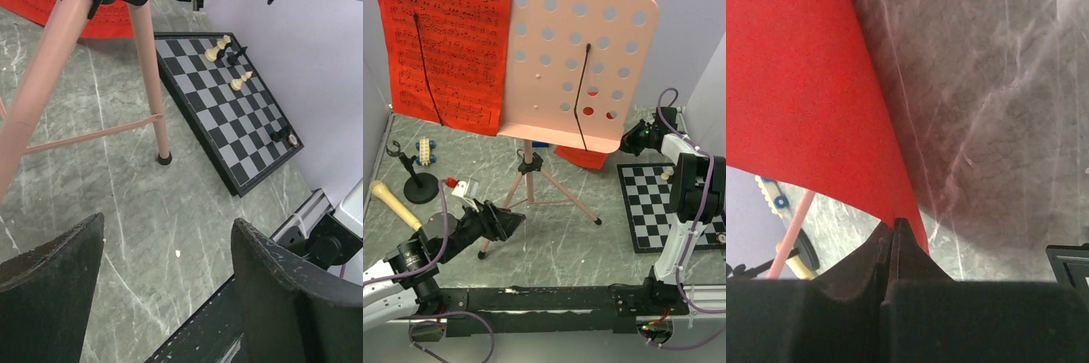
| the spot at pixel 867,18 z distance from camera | 23.2 cm |
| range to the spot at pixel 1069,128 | 15.0 cm |
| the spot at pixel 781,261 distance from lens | 39.4 cm |
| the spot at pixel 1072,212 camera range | 16.7 cm |
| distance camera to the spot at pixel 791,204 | 68.6 cm |
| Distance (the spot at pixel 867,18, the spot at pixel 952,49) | 8.3 cm |
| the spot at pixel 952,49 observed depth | 18.4 cm |
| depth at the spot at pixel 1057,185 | 16.7 cm |
